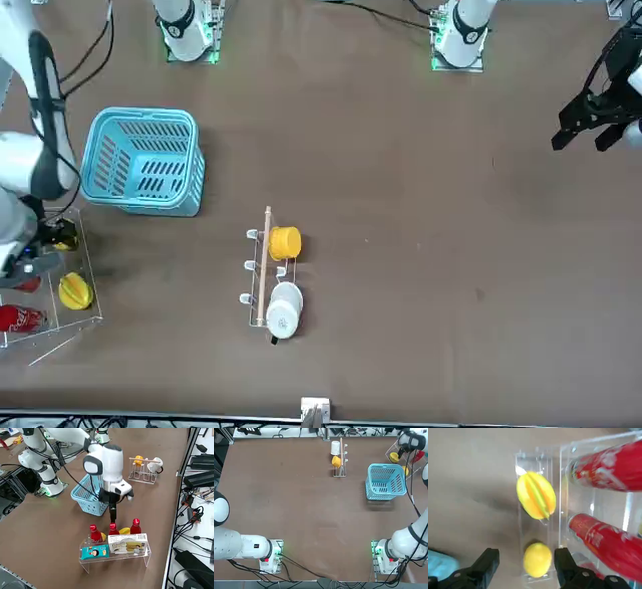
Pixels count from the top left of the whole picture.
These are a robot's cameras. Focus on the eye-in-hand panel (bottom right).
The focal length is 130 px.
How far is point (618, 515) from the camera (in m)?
0.373
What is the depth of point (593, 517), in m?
0.223
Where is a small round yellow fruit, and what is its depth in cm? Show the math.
Location: (537, 560)
Edges: (529, 575), (544, 544)
Size in the image = sqrt((544 - 529)^2 + (575 - 544)^2) = 34 px
Actual size: about 8.1 cm
Distance = focal length * actual size / size in the image = 130 * 8.1 / 34 = 31.0 cm
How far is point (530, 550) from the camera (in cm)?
29.2
